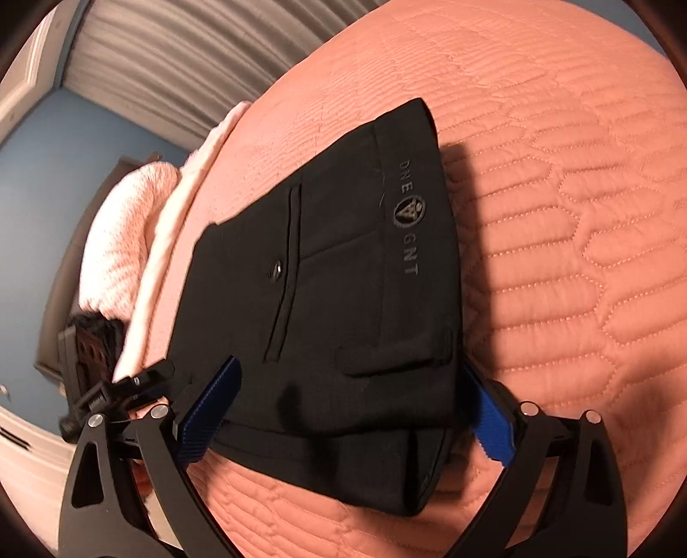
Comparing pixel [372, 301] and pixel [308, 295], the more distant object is pixel [308, 295].
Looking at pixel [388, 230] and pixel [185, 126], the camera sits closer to pixel [388, 230].
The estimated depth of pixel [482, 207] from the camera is 11.2 cm.
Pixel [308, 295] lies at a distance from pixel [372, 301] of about 4.2 cm.
